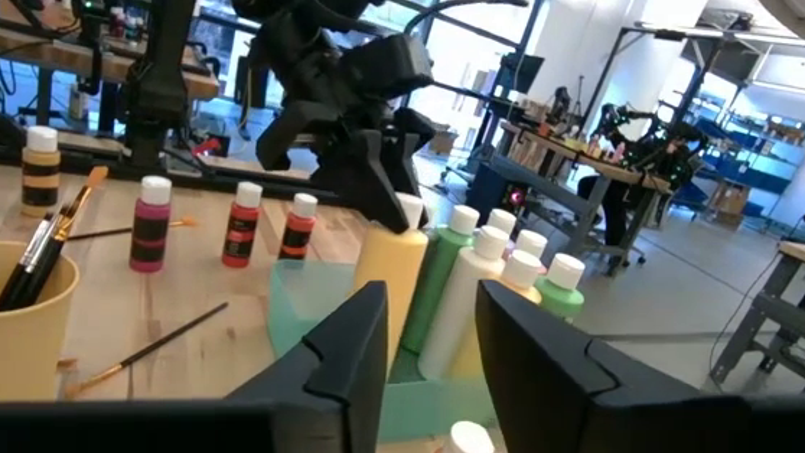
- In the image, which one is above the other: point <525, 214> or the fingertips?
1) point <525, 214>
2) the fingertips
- 1)
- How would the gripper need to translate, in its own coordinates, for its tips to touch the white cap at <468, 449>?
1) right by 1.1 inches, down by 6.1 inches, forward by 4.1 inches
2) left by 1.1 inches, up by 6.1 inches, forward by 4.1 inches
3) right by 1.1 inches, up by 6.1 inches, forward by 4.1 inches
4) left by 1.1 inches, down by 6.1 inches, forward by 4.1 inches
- 1)
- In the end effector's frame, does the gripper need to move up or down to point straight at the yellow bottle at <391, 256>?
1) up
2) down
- 2)
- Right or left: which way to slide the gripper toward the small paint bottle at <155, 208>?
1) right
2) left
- 2)
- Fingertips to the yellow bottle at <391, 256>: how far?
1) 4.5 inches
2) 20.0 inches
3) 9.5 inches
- 3)
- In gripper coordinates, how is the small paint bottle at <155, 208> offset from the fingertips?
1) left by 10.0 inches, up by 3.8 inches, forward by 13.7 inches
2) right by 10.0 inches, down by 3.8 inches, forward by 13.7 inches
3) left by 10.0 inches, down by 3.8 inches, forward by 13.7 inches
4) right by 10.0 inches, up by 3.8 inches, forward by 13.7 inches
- 3)
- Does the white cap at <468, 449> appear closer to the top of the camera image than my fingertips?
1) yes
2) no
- 2)
